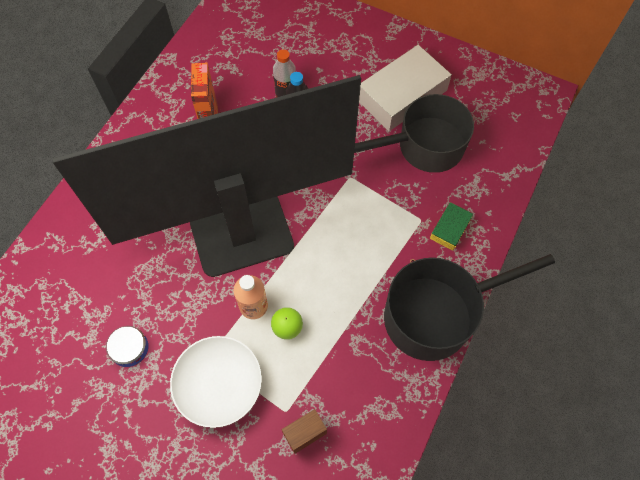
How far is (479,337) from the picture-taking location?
2.376 m

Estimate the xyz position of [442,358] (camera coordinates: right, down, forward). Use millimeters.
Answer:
(266, 257, 1383)

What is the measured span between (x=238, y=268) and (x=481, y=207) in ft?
1.976

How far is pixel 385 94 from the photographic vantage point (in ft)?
5.261

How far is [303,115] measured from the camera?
116.0 centimetres

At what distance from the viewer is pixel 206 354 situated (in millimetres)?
1375

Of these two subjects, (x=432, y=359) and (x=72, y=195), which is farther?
(x=72, y=195)

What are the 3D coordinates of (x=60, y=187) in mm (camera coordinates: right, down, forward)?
(-637, -129, 1566)

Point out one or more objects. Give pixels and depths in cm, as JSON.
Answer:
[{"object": "block", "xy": [304, 431], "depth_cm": 126.2}, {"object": "can", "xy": [127, 346], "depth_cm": 136.6}]

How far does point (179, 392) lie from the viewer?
133.0 cm

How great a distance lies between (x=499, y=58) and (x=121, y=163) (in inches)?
43.47

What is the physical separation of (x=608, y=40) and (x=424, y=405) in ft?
3.203

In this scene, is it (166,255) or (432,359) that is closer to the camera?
(432,359)

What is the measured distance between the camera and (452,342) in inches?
55.27

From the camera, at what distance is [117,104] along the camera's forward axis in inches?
104.37

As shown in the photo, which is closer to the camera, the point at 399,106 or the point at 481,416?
the point at 399,106

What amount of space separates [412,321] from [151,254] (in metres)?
0.623

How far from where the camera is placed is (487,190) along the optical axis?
1.566 meters
